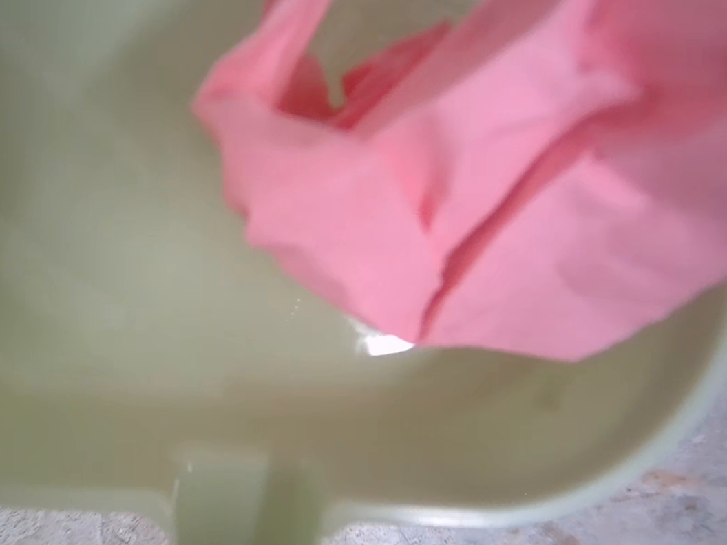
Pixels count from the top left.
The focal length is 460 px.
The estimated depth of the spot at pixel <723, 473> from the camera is 9 in.
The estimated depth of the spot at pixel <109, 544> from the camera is 7 in.
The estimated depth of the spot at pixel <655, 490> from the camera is 8 in.
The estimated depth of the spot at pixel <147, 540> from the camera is 8 in.
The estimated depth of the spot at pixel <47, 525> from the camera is 7 in.
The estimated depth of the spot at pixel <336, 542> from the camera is 8 in.
